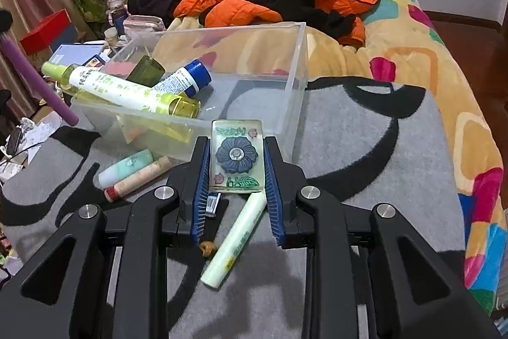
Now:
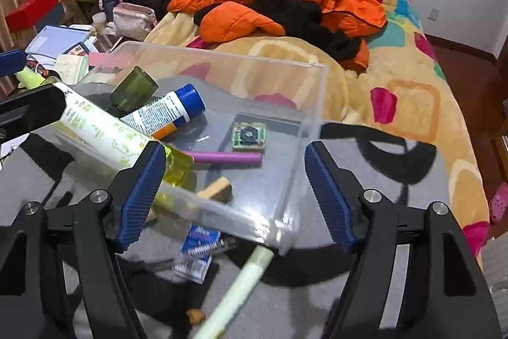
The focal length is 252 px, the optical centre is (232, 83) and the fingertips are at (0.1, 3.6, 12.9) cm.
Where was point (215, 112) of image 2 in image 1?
[220, 82]
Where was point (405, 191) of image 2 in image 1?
[395, 124]
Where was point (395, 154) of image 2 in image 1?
[381, 93]
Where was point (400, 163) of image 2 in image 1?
[387, 101]
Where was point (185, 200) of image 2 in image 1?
[196, 125]
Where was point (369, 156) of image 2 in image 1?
[356, 96]
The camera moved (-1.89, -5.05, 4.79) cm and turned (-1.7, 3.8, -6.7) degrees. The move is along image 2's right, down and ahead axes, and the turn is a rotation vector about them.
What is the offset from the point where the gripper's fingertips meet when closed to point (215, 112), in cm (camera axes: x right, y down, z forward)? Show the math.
Match in image 1: (220, 82)
Lens distortion: small
With the camera's turn undone = (220, 82) rotated by (1.7, -3.8, 6.7) degrees = (204, 72)
Disparity in y = 72 - 112 = -40 px
Pixels from centre = 72 - 83 = -11 px
Depth = (focal length * move down - pixels from centre * move ahead) / disparity = (252 * (-5.05) - (-11) * 4.79) / (-40) = (-1272.6 - (-52.69)) / (-40) = -1219.91 / (-40) = 30.5 cm
Right of the camera = (x - centre x) * depth / focal length = (215 - 232) * 30.5 / 252 = -2.1 cm
Down from the camera = (y - centre y) * depth / focal length = (112 - 83) * 30.5 / 252 = 3.5 cm
From the fingertips = (right, down, depth) - fingertips = (-2.1, 3.5, 30.5) - (0.1, 3.6, 12.9) = (-2.2, -0.1, 17.6) cm
Would the fingertips close on that exact spot? no
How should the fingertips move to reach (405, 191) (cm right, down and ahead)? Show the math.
Match in image 1: (395, 124)
Lens distortion: too large to triangulate
Depth by eye: about 18.4 cm
Right of the camera: about 16.7 cm
Down from the camera: about 10.5 cm
From the fingertips = (right, down, depth) - fingertips = (16.7, 10.5, 18.4) - (0.1, 3.6, 12.9) = (16.6, 6.9, 5.5) cm
Would the fingertips close on that exact spot? no
